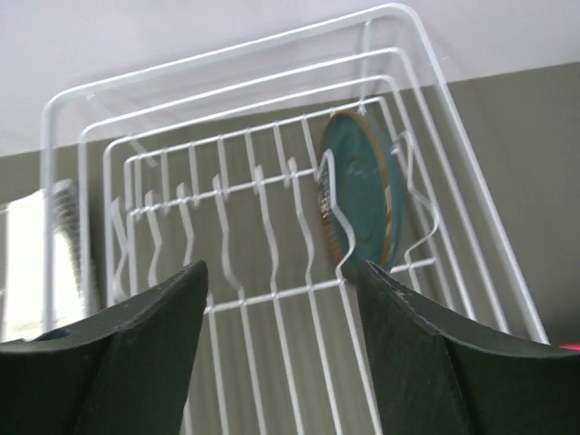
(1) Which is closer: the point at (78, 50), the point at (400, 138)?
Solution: the point at (78, 50)
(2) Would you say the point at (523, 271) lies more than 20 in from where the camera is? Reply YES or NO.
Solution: NO
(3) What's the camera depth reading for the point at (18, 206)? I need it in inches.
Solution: 14.9 in
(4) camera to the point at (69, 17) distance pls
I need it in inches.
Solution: 10.2 in
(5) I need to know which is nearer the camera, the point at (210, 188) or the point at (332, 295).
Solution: the point at (332, 295)
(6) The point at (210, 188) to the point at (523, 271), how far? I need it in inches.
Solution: 12.0 in
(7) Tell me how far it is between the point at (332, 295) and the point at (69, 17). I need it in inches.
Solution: 11.9 in
